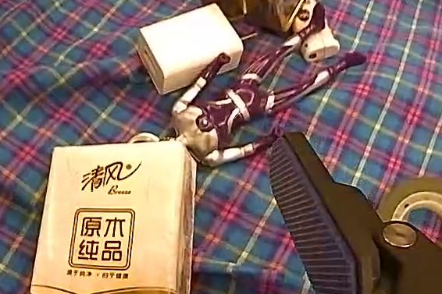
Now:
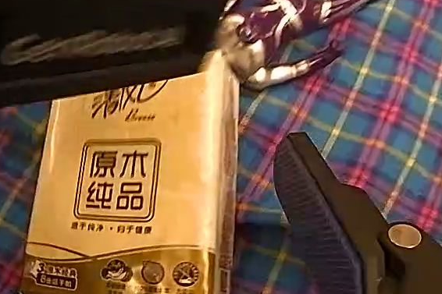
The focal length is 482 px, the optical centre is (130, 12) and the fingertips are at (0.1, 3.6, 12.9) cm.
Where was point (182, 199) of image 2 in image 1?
[151, 252]
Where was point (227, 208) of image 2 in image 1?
[185, 261]
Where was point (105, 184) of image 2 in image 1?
[93, 242]
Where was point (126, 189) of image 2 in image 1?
[108, 246]
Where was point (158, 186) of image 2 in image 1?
[133, 243]
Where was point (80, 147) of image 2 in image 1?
[72, 213]
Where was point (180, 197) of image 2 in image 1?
[149, 251]
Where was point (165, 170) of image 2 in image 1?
[139, 231]
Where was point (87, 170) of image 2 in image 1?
[78, 231]
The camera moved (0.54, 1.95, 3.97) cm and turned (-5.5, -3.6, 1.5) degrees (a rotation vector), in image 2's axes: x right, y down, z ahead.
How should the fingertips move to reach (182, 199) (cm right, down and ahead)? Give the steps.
Same point in image 1: (151, 252)
Lens distortion: too large to triangulate
Depth ~ 11.2 cm
Right of the camera ~ 1.3 cm
Down from the camera ~ 4.6 cm
From the fingertips = (right, down, depth) - fingertips = (1.3, 4.6, 11.2) - (0.1, 3.6, 12.9) = (1.2, 1.0, -1.7) cm
Between the fingers? yes
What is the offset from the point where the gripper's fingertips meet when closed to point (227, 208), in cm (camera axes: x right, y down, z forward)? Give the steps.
Same point in image 1: (185, 261)
Lens distortion: too large to triangulate
Depth ~ 12.0 cm
Right of the camera ~ 2.6 cm
Down from the camera ~ 5.3 cm
From the fingertips = (right, down, depth) - fingertips = (2.6, 5.3, 12.0) - (0.1, 3.6, 12.9) = (2.5, 1.7, -0.9) cm
Between the fingers? maybe
